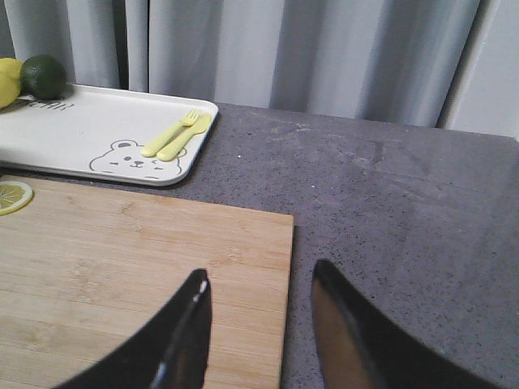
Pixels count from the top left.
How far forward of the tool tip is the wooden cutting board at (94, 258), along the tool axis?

0.208m

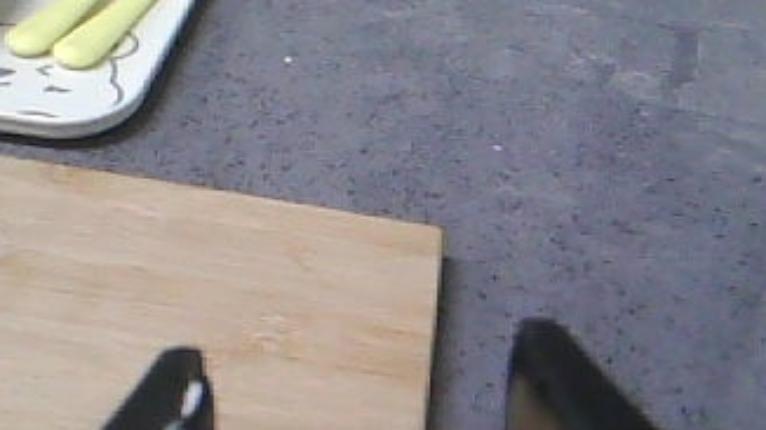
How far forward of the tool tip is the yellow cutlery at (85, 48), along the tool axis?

0.417m

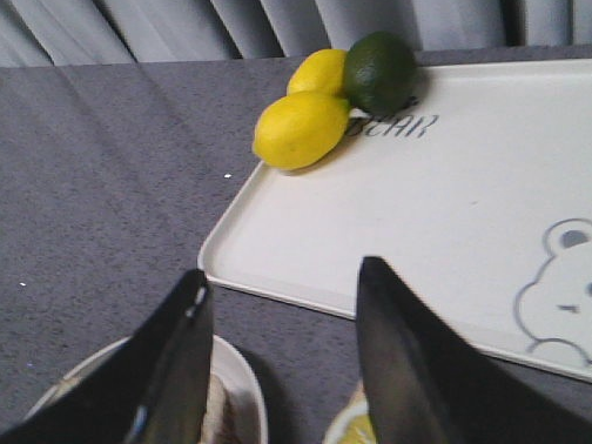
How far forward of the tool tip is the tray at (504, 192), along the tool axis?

0.278m

